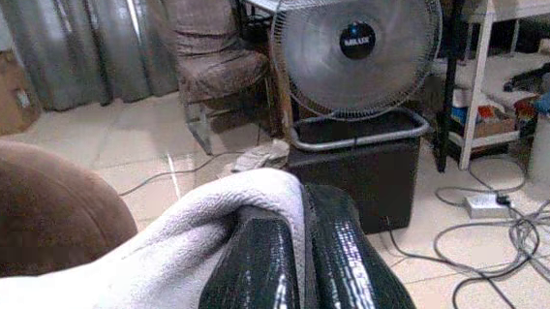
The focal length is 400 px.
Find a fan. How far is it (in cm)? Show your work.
Position in the image: (356, 26)
Opposite edges: (272, 32), (441, 32)
Apparent span = 441 - 272 = 169 px
Real span ~ 44.6 cm
Distance from the camera = focal length * real span / apparent span = 400 * 44.6 / 169 = 105.6 cm
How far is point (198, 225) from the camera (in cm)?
9.6
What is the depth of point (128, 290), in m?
0.10
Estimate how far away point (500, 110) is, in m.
1.54
